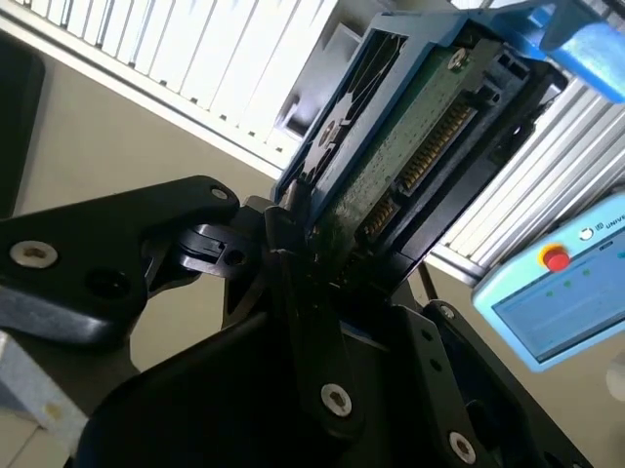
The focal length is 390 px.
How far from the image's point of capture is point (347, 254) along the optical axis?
111 millimetres

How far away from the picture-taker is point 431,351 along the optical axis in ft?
0.305

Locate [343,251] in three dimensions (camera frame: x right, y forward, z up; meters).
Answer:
(0.010, 0.113, -0.006)

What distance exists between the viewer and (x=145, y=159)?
1.401 meters

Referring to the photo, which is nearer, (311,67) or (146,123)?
(311,67)

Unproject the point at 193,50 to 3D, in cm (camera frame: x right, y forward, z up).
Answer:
(-13.8, 45.3, 21.5)

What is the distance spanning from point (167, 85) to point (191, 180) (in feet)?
1.397

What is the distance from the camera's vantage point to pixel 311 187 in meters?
0.152

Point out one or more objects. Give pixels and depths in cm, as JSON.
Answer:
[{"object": "disk", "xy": [415, 122], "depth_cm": 10.6}, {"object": "green circuit board", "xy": [392, 145], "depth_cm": 11.2}]

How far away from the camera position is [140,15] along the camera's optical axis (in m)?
0.438

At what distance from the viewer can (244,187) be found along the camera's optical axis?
1420 mm

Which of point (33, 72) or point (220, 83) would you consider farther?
point (33, 72)

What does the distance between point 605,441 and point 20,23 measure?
2.704 metres

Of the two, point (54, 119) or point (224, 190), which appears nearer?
point (224, 190)

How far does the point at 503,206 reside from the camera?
521 mm

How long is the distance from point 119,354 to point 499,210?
1.785ft

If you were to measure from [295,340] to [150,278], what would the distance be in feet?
0.138

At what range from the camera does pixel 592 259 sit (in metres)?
0.525
